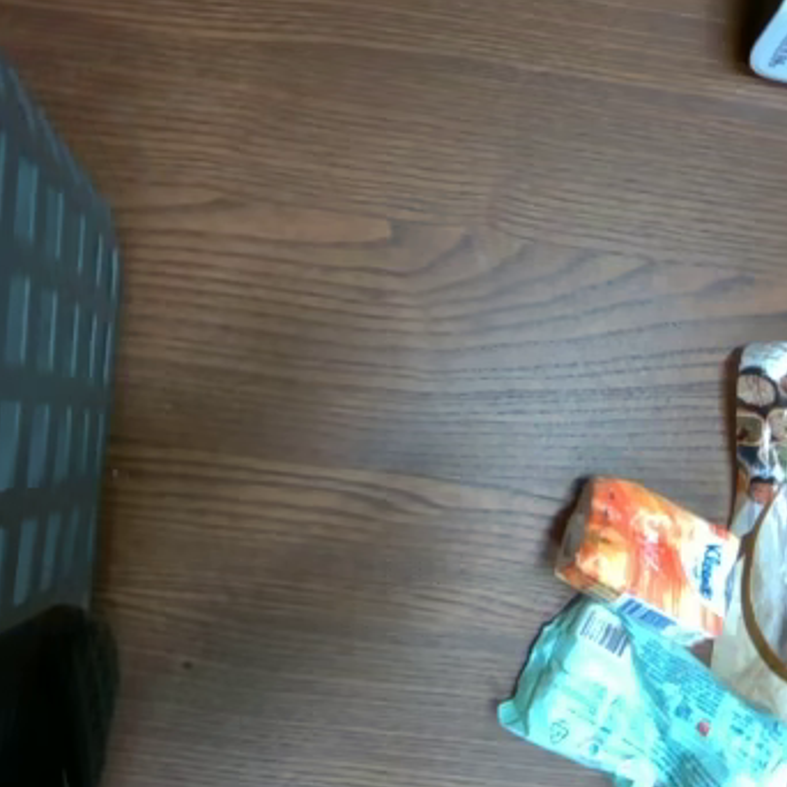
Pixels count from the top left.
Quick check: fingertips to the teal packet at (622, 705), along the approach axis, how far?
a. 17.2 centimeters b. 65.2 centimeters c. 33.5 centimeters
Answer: a. 17.2 centimeters
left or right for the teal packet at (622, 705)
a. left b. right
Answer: b. right
